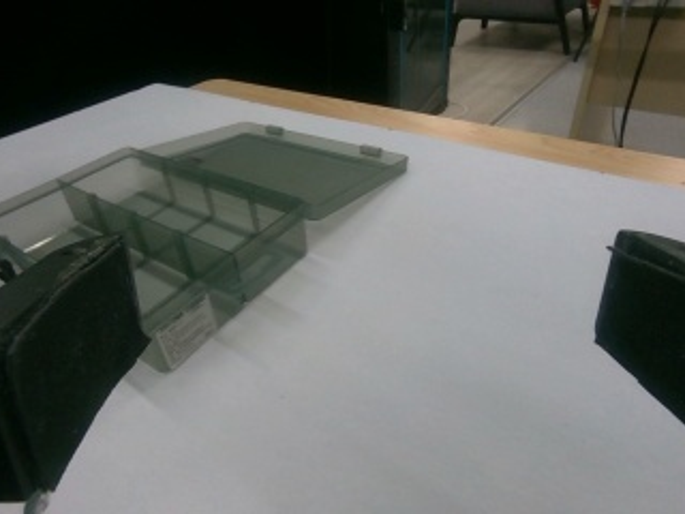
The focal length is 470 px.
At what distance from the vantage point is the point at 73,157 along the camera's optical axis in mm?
486

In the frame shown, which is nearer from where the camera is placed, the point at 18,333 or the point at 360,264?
the point at 18,333

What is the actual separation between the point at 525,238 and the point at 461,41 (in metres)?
3.62

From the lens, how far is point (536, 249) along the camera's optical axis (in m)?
0.31

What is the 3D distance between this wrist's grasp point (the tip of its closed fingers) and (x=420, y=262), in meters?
0.20

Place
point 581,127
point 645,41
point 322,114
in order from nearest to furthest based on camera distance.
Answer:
1. point 322,114
2. point 645,41
3. point 581,127

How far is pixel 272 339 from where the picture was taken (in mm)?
262

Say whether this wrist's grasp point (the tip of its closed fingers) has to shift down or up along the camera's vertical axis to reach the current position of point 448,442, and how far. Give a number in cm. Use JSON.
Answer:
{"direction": "down", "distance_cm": 7.5}

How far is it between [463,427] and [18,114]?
82.5 cm

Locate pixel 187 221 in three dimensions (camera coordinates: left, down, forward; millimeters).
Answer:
(122, -28, 364)

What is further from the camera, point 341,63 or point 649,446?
point 341,63

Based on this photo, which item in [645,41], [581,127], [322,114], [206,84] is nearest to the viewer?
[322,114]

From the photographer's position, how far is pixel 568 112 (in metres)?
2.22

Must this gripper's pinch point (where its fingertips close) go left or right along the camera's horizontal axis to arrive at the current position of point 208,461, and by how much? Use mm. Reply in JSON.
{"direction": "left", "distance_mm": 66}

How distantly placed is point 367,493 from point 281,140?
36.3 cm

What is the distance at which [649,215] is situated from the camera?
32.6cm

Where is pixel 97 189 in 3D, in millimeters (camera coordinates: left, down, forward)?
(200, -55, 375)

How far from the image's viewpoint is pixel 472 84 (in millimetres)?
2669

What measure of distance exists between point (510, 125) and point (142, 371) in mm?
2193

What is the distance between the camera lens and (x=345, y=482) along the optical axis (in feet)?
0.64

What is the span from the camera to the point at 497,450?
0.20m

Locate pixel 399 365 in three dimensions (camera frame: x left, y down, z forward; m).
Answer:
(-0.029, 0.056, 0.241)

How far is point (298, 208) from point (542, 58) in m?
3.22

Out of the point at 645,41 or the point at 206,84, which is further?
the point at 645,41

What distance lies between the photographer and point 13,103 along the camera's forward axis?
2.348 feet

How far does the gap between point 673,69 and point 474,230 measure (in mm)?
1321

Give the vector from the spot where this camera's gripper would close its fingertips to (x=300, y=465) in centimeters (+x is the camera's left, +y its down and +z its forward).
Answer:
(2.5, 8.4, 8.9)
